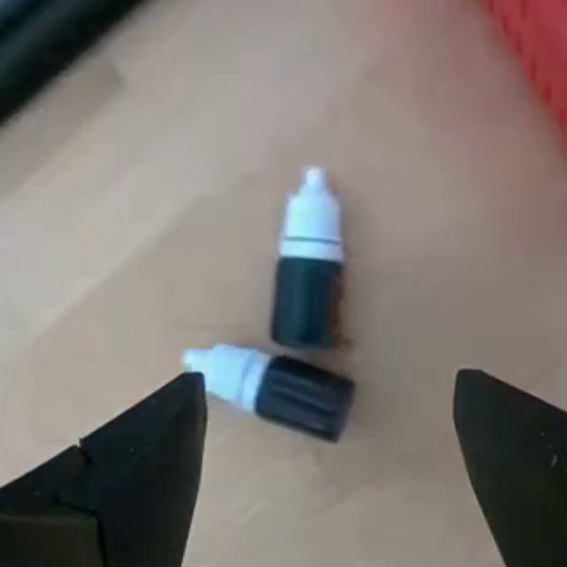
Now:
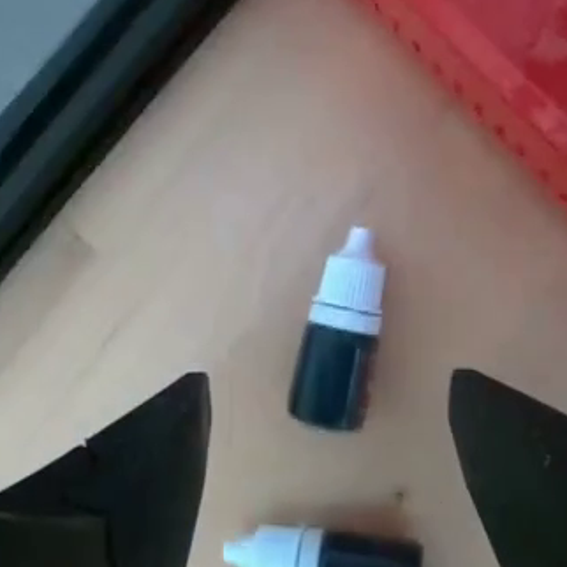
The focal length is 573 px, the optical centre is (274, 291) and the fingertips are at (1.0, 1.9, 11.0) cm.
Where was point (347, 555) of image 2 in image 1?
[290, 376]
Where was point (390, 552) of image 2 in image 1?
[326, 379]
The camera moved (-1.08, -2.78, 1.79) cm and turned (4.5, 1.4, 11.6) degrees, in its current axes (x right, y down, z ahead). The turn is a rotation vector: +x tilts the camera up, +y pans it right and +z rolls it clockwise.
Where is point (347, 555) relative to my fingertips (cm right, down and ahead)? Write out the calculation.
In image 1: (290, 376)
Lens distortion: small
With the camera's turn undone = (290, 376) rotated by (-4.5, -1.4, -11.6) degrees = (298, 419)
Disparity in y = 419 - 555 = -136 px
Pixels from centre = 419 - 291 = 128 px
Depth = (focal length · move down - pixels from centre · move ahead) / disparity = (573 · (-2.78) - 128 · 1.79) / (-136) = (-1592.94 - 229.12) / (-136) = -1822.06 / (-136) = 13.4 cm
Right of the camera = (x - centre x) · depth / focal length = (347 - 274) · 13.4 / 573 = 1.7 cm
Down from the camera = (y - centre y) · depth / focal length = (555 - 291) · 13.4 / 573 = 6.2 cm
Offset = (right, down, depth) - fingertips = (1.7, 6.2, 13.4) - (1.0, 1.9, 11.0) = (0.7, 4.3, 2.4) cm
Between the fingers? no
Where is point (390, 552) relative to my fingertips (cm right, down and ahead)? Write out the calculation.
In image 1: (326, 379)
Lens distortion: small
With the camera's turn undone = (326, 379) rotated by (-4.5, -1.4, -11.6) degrees = (334, 414)
Disparity in y = 414 - 552 = -138 px
Pixels from centre = 414 - 291 = 123 px
Depth = (focal length · move down - pixels from centre · move ahead) / disparity = (573 · (-2.78) - 123 · 1.79) / (-138) = (-1592.94 - 220.17) / (-138) = -1813.11 / (-138) = 13.1 cm
Right of the camera = (x - centre x) · depth / focal length = (390 - 274) · 13.1 / 573 = 2.7 cm
Down from the camera = (y - centre y) · depth / focal length = (552 - 291) · 13.1 / 573 = 6.0 cm
Offset = (right, down, depth) - fingertips = (2.7, 6.0, 13.1) - (1.0, 1.9, 11.0) = (1.7, 4.1, 2.1) cm
Between the fingers? no
